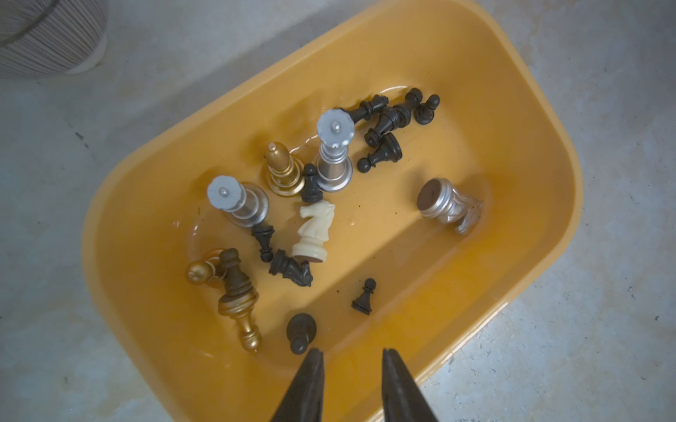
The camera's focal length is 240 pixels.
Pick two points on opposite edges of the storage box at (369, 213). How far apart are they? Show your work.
True size ≈ 24.1 cm
Endpoints: (133, 361), (547, 102)
Apparent size = √((547 − 133)² + (361 − 102)²) = 488 px
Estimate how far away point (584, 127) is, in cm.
21.3
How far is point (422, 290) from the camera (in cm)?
17.8
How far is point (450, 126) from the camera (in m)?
0.190
